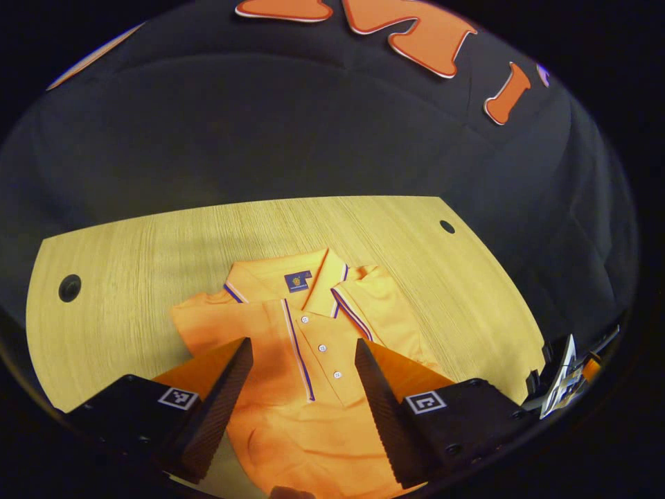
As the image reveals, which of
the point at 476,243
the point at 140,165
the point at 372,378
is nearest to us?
the point at 372,378

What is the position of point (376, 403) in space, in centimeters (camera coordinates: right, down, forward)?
(2.6, 8.8, 8.6)

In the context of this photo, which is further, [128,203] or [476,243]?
[476,243]

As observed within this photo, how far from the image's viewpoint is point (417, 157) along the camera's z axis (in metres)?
0.480

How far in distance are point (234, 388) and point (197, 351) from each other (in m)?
0.152

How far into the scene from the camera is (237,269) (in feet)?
0.952

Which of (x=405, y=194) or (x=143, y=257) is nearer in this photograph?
(x=143, y=257)

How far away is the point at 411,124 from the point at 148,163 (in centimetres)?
49.2

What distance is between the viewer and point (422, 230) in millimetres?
519

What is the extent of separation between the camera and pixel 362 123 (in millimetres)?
348

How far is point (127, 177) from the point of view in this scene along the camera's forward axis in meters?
0.223

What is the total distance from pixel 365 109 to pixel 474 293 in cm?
47.7

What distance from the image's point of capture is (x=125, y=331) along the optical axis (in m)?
0.168

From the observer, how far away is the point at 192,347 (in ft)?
0.642

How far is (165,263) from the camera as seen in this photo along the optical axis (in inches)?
10.27

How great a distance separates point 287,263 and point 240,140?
0.235m

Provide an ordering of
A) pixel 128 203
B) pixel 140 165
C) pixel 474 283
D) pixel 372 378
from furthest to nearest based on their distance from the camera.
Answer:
pixel 474 283 → pixel 128 203 → pixel 140 165 → pixel 372 378

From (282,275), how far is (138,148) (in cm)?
32.2

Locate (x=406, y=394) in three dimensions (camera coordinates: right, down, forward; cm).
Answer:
(3.6, 7.3, 7.6)

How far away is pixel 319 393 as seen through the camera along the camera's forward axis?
205 mm

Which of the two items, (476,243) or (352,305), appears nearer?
(352,305)

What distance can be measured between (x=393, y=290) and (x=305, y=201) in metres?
0.272

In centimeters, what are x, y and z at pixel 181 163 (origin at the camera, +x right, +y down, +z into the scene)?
(-23.4, -16.0, 26.7)
